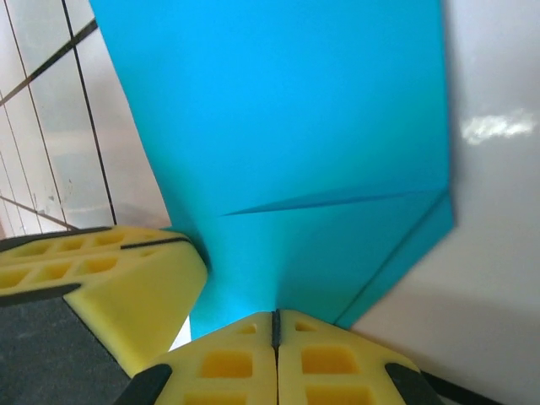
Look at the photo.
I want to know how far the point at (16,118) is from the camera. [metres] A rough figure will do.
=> About 0.27 metres.
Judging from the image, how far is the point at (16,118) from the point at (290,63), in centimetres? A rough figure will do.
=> Around 29 centimetres, point to point.
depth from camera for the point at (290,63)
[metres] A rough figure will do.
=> Close to 0.07 metres.
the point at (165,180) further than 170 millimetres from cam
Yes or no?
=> No
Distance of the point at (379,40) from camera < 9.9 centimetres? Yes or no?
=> Yes
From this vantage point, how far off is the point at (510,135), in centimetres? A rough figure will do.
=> Roughly 5 centimetres from the viewpoint.
